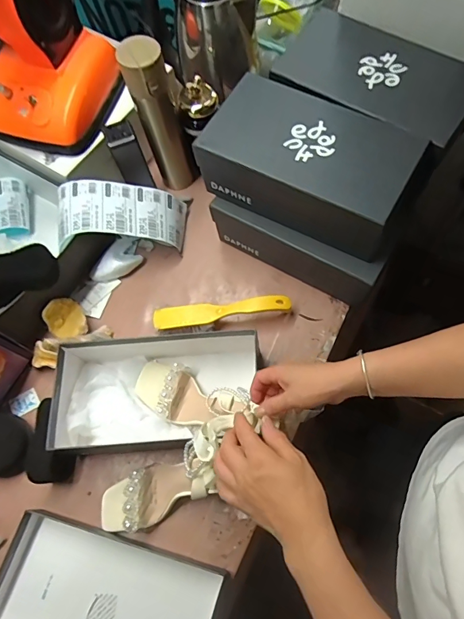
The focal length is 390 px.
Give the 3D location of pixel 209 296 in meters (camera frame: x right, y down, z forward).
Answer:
(-0.033, -0.012, 0.710)

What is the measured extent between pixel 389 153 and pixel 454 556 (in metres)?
0.501

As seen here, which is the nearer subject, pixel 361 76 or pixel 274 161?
pixel 274 161

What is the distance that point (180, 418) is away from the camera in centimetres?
59.9

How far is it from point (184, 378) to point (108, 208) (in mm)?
307

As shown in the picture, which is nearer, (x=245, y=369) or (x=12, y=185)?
(x=245, y=369)

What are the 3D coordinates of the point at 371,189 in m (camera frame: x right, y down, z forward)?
(0.190, -0.151, 0.530)

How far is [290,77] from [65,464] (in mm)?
682

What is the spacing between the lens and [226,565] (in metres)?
0.511

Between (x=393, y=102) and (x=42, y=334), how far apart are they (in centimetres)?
66.3

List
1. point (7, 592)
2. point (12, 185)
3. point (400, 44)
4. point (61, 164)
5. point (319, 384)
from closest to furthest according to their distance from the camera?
point (319, 384)
point (7, 592)
point (400, 44)
point (61, 164)
point (12, 185)

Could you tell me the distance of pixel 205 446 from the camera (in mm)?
456

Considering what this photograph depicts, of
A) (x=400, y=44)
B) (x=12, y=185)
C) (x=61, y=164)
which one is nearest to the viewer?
(x=400, y=44)

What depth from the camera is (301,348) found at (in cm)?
64.9

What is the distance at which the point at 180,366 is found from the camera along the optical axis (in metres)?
0.619

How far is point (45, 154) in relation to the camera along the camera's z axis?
0.728 m

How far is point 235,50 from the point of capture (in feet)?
2.534

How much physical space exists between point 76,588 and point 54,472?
0.167 m

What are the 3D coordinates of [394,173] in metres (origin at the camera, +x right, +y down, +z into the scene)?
(0.223, -0.175, 0.536)

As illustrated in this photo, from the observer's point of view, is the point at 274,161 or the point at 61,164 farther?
the point at 61,164

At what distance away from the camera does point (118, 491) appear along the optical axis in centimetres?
56.7

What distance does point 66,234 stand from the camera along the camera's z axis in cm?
68.5

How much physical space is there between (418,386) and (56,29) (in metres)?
0.737
